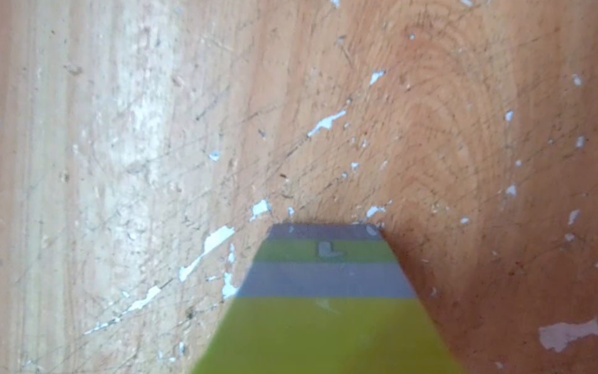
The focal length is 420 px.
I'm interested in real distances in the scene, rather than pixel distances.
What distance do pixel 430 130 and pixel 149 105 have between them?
0.275ft

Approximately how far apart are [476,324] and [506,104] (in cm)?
6.4

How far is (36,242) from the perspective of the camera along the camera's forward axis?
139mm

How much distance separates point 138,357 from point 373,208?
0.298ft

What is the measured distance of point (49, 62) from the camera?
134 mm

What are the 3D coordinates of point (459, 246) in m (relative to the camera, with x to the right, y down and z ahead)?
(0.051, 0.018, 0.128)

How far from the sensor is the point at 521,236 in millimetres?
126

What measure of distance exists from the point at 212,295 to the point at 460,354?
3.27 inches

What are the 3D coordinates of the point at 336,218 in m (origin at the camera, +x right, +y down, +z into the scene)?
(0.012, 0.010, 0.130)

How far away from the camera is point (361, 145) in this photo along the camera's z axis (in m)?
0.128

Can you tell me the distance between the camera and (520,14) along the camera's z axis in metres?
0.121

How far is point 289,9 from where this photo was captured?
12.7 centimetres

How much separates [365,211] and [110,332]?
0.092 meters

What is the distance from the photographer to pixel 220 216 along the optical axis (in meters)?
0.133

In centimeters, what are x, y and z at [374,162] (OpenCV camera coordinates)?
(2.3, -0.6, 12.8)

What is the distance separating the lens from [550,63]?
12.2 centimetres

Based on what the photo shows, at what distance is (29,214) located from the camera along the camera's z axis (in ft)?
0.454

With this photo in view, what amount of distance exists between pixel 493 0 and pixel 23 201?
0.152 metres
